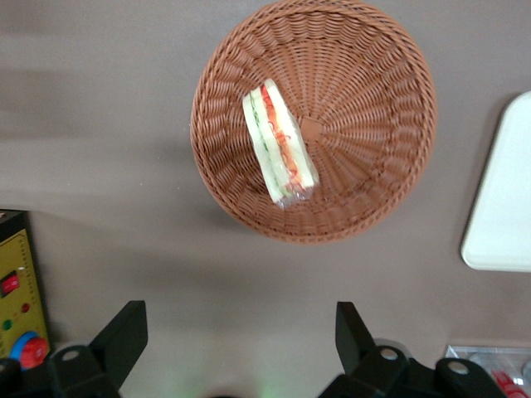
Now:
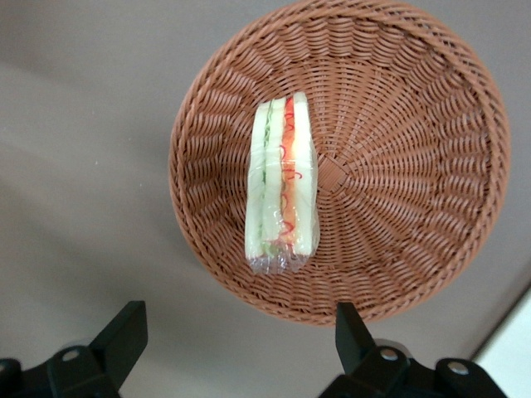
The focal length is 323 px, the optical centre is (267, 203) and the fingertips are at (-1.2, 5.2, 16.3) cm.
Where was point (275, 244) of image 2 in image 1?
[289, 186]
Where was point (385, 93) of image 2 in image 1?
[328, 56]
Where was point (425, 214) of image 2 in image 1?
[389, 132]
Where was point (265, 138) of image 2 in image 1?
[256, 120]
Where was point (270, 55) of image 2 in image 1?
[238, 62]
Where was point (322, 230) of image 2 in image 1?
[320, 171]
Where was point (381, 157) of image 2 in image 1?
[342, 103]
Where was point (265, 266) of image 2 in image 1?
[288, 202]
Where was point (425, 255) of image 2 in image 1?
[399, 161]
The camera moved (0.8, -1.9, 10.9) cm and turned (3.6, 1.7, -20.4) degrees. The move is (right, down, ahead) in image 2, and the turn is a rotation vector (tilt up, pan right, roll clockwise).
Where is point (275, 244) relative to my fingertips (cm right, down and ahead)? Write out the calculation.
In image 1: (289, 186)
Lens distortion: small
Without the rotation = (289, 186) rotated by (-3.6, -1.7, 20.4) degrees = (281, 213)
Parallax in y = 213 - 244 = -31 px
Pixels from centre = 213 - 203 = 10 px
Depth = (focal length · move down - pixels from centre · move ahead) / parallax = (323 · (-1.9) - 10 · 10.9) / (-31) = (-613.7 - 109) / (-31) = -722.7 / (-31) = 23.3 cm
Right of the camera = (x - centre x) · depth / focal length = (275 - 267) · 23.3 / 323 = 0.6 cm
Down from the camera = (y - centre y) · depth / focal length = (244 - 203) · 23.3 / 323 = 3.0 cm
Offset = (right, down, depth) - fingertips = (0.6, 3.0, 23.3) - (-1.2, 5.2, 16.3) = (1.8, -2.2, 7.0) cm
Between the fingers? no
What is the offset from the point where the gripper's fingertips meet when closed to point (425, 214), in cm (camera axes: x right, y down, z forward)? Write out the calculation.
In image 1: (389, 132)
Lens distortion: small
Without the rotation = (389, 132) rotated by (-3.6, -1.7, 20.4) degrees = (391, 197)
Parallax in x = 391 - 425 = -34 px
Pixels from centre = 391 - 267 = 124 px
Depth = (focal length · move right - pixels from centre · move ahead) / parallax = (323 · 0.8 - 124 · 10.9) / (-34) = (258.4 - 1351.6) / (-34) = -1093.2 / (-34) = 32.2 cm
Right of the camera = (x - centre x) · depth / focal length = (425 - 267) · 32.2 / 323 = 15.8 cm
Down from the camera = (y - centre y) · depth / focal length = (214 - 203) · 32.2 / 323 = 1.1 cm
Offset = (right, down, depth) - fingertips = (15.8, 1.1, 32.2) - (-1.2, 5.2, 16.3) = (17.0, -4.1, 15.9) cm
Between the fingers? no
